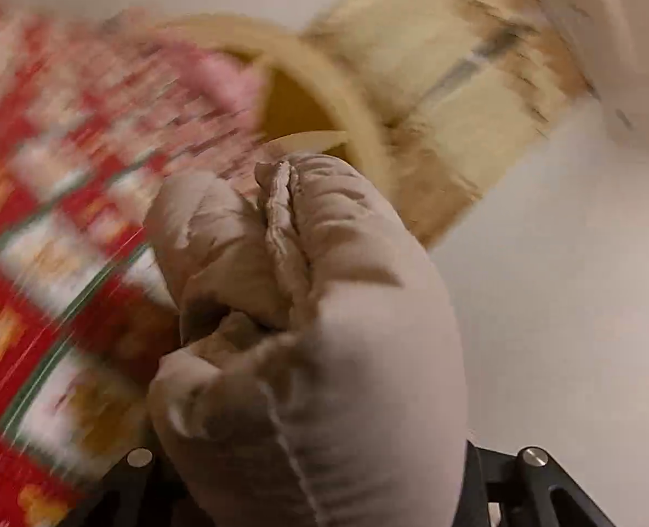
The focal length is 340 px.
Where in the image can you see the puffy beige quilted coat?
(308, 341)

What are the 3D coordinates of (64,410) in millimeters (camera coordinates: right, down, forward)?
(-147, 79, 134)

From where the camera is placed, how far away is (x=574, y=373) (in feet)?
3.753

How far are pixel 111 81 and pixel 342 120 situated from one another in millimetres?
1295

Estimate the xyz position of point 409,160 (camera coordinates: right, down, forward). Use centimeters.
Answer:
(47.4, -58.4, 181.2)

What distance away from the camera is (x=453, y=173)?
1.823 m

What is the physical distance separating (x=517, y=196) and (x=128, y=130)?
210.7 centimetres

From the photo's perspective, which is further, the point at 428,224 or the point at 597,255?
the point at 428,224

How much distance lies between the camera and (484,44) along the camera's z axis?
1.495 meters

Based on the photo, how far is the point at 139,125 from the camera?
0.519 meters

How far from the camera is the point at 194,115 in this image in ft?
2.864

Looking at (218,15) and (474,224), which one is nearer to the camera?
(218,15)

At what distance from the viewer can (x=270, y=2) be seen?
4.589 feet

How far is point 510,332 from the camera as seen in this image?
1.586 metres

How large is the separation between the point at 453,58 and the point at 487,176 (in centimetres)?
73.1

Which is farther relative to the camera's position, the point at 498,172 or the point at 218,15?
the point at 498,172

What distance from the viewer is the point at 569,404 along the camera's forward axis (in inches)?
42.34

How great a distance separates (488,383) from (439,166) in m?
1.224
